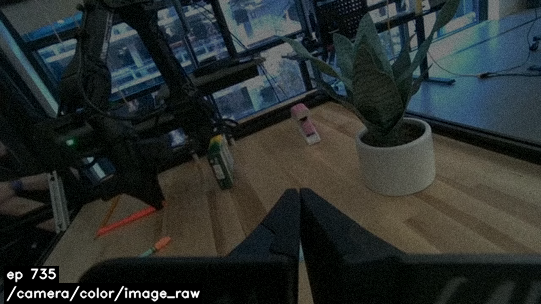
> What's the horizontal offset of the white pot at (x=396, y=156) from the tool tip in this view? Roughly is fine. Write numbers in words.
fourteen centimetres right
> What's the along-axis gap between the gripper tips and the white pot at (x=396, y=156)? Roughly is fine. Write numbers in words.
twenty-two centimetres
